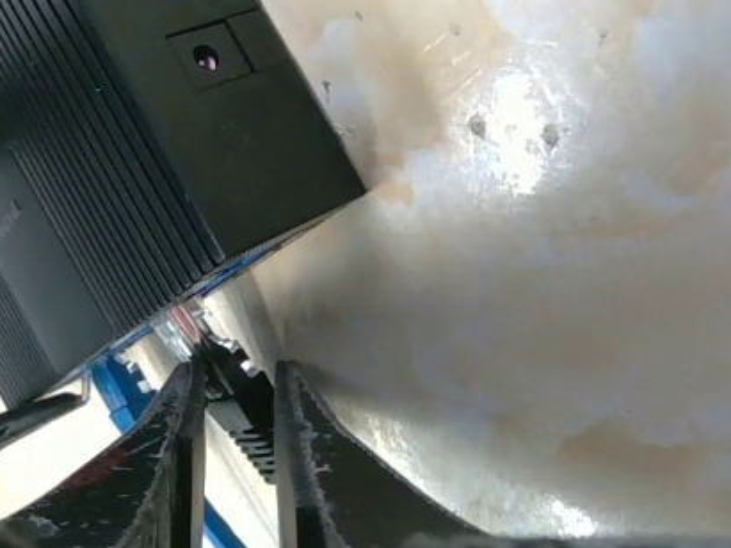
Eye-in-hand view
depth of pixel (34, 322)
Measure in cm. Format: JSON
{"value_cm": 16.3}
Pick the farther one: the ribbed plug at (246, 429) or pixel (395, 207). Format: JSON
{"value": "ribbed plug at (246, 429)"}
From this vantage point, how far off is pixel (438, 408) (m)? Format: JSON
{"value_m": 0.128}
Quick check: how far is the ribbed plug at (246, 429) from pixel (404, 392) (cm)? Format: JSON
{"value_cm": 3.4}
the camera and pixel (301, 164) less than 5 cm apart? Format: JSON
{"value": false}
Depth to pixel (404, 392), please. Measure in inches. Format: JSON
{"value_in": 5.2}
